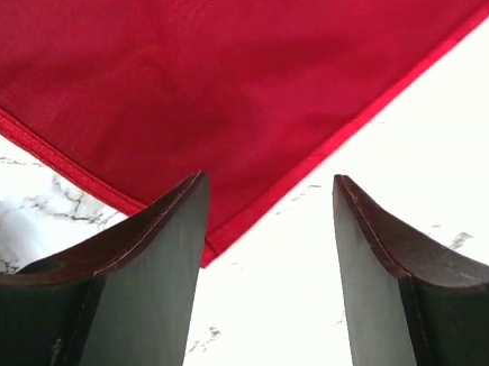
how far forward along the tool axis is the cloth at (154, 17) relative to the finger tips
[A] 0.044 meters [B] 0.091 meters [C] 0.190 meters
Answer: [A] 0.044 meters
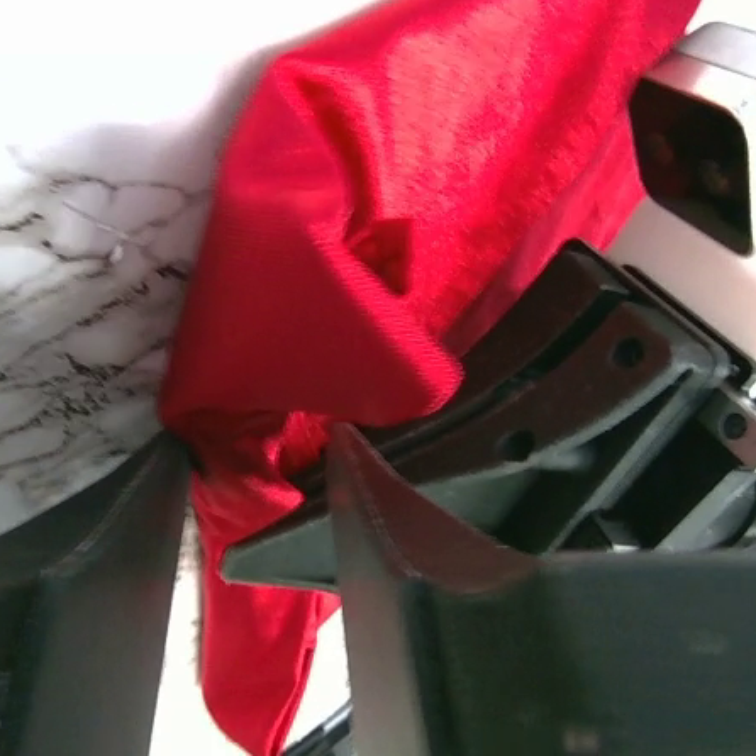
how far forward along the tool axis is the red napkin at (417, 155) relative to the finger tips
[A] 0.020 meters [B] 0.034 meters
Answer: [B] 0.034 meters
